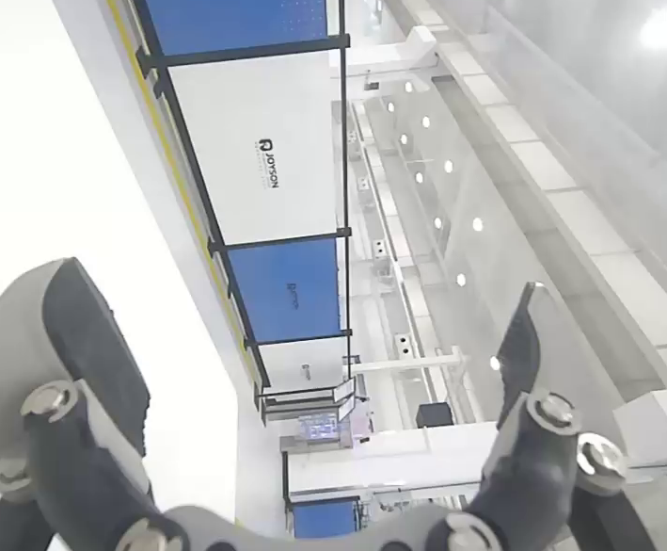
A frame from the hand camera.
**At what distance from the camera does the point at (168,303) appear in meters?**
0.60 m

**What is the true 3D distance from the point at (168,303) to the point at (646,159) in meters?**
4.24 m

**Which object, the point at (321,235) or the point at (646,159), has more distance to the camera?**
the point at (646,159)

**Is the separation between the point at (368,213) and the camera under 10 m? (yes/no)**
yes

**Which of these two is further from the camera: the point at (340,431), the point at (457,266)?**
the point at (457,266)

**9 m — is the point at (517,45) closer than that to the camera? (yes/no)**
yes

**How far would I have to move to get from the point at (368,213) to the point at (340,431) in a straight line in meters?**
3.13 m

